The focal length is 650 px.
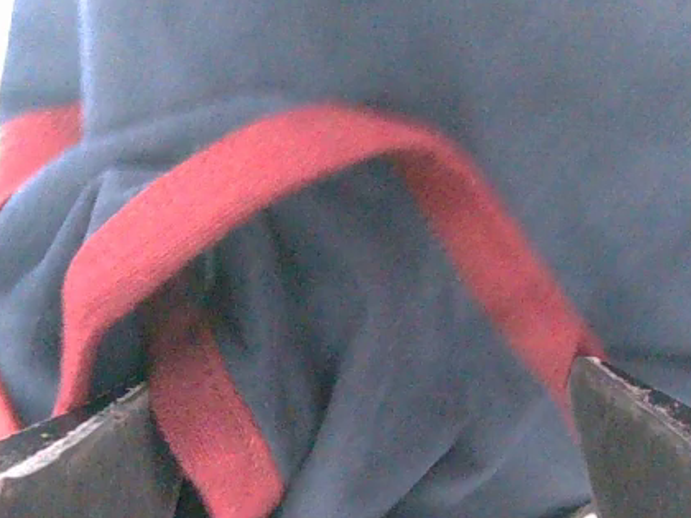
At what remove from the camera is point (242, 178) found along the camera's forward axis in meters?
0.11

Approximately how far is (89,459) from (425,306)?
69 mm

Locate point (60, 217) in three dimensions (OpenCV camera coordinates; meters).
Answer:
(-0.052, -0.007, 0.122)

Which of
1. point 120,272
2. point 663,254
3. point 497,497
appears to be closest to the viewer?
point 120,272

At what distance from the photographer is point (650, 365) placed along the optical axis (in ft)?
0.43

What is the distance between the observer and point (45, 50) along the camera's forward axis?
13.9 cm

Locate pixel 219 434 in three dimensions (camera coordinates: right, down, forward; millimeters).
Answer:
(-24, 34, 123)

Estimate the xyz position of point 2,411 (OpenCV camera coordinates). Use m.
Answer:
(-0.064, 0.029, 0.122)

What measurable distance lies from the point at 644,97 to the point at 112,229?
0.09 m

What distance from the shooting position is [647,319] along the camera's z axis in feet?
0.42

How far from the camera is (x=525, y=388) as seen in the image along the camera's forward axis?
140 mm

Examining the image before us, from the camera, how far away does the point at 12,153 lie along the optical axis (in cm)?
13.9

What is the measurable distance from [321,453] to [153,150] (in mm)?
67

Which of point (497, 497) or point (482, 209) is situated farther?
point (497, 497)

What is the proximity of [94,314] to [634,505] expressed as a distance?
9.6cm

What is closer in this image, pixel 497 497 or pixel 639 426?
pixel 639 426

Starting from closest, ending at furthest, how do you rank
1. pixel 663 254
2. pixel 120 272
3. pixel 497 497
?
pixel 120 272 < pixel 663 254 < pixel 497 497

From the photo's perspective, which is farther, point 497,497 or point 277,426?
point 497,497

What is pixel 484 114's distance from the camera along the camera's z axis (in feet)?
0.39

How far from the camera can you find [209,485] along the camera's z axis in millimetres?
124

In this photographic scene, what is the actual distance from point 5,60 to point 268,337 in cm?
8.2

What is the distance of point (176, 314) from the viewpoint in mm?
121

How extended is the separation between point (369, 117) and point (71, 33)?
68 millimetres
